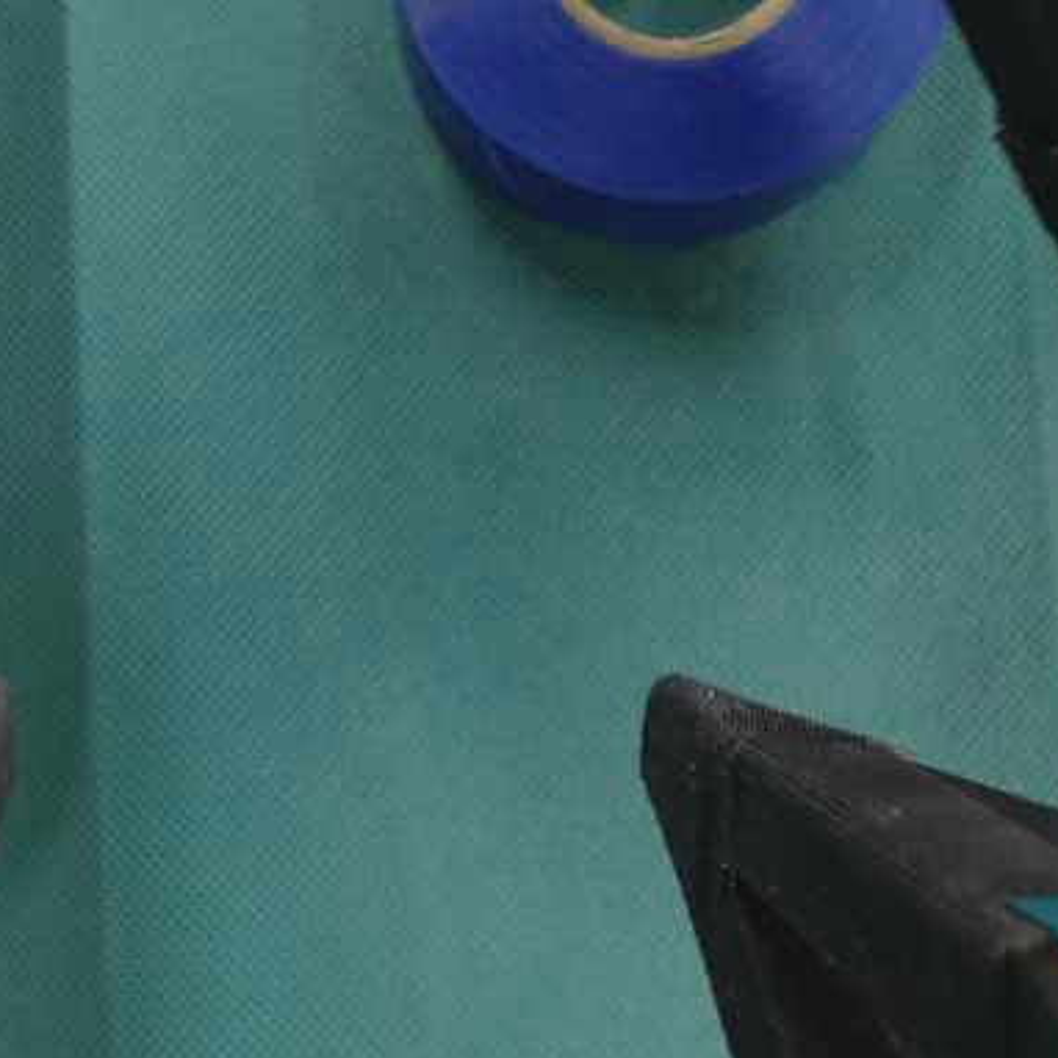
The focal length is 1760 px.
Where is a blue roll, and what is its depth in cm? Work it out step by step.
Position in the image: (619, 131)
Edge pixels: (433, 121), (882, 121)
Size in pixels = 882 - 433 = 449 px
Actual size ≈ 5.8 cm
Depth = focal length * actual size / size in pixels = 1760 * 5.8 / 449 = 22.7 cm
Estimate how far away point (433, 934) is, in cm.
23.4
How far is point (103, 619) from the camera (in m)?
0.241
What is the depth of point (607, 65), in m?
0.229
